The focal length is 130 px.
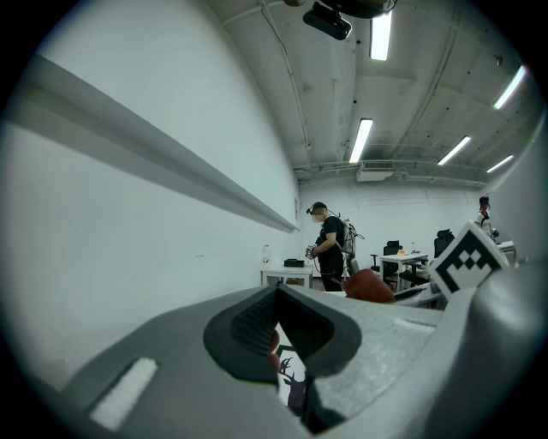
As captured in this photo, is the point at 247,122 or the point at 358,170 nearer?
the point at 247,122

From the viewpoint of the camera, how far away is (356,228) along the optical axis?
322.3cm

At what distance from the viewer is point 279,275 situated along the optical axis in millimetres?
1356

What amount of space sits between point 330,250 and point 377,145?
306.7 cm

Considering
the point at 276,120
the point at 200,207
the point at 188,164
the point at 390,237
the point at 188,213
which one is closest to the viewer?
the point at 188,164

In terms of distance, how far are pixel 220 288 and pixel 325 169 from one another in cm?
350.6

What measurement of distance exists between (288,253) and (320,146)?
250.9 cm

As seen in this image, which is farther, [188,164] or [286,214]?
[286,214]

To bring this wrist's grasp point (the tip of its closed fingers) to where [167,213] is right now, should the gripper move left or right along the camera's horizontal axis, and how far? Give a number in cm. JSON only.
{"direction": "left", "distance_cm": 52.7}

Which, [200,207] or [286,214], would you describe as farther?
[286,214]

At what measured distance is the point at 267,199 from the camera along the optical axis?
53.41 inches

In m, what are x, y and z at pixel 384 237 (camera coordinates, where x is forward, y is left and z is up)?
(2.944, -3.042, -0.481)

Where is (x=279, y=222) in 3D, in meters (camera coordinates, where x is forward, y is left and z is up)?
(2.246, -0.074, -0.048)

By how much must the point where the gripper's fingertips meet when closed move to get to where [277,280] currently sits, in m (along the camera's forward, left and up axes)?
(1.789, -0.031, -0.898)

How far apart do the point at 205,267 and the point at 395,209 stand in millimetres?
4536

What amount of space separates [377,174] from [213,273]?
13.071 feet

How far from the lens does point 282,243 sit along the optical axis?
7.472ft

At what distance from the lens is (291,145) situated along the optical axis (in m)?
2.488

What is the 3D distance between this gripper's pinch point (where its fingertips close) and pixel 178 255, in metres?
0.682

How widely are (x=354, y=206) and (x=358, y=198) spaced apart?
0.264 meters

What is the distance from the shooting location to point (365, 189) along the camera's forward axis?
3.313 m

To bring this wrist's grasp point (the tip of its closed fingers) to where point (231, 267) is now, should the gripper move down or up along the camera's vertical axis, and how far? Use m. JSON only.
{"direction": "down", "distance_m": 0.328}

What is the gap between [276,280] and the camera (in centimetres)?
187.9

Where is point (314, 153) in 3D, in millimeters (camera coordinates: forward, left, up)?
(2874, -958, 1629)

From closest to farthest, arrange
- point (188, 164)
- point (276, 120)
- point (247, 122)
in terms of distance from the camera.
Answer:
point (188, 164) → point (247, 122) → point (276, 120)

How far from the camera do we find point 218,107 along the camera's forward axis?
65.1 centimetres

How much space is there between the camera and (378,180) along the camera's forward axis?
3.035 meters
